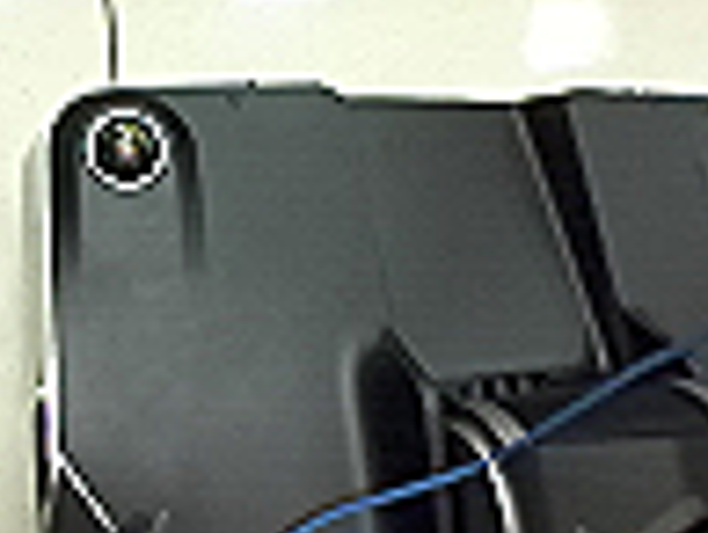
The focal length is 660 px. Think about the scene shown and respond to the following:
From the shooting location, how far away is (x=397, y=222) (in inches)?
20.53

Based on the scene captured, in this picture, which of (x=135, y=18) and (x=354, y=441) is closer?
(x=354, y=441)

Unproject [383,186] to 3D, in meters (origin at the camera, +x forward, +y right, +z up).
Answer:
(0.527, 0.022, 0.063)

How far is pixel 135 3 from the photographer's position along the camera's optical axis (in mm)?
692

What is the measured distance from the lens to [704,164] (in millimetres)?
618

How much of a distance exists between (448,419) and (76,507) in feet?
0.748

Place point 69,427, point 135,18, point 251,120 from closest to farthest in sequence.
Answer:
1. point 69,427
2. point 251,120
3. point 135,18

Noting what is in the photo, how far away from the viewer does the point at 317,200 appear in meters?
0.471

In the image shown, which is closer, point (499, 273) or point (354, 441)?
point (354, 441)

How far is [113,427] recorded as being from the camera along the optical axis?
392mm

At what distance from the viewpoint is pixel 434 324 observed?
50.2 cm

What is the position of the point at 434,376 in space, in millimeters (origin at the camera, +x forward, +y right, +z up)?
(486, 56, -78)

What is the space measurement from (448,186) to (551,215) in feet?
0.315

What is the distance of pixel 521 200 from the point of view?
57.5 cm

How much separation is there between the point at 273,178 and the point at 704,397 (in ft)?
0.968

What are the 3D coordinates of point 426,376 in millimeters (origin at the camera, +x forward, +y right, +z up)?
(447, 47, -72)

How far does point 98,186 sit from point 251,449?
19.8cm

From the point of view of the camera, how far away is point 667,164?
23.73 inches

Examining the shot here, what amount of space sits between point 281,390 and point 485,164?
0.271m

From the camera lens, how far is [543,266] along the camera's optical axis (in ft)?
1.843

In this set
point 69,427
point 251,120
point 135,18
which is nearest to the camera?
point 69,427

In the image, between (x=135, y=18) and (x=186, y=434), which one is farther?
(x=135, y=18)

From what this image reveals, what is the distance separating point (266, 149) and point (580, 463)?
0.279 meters
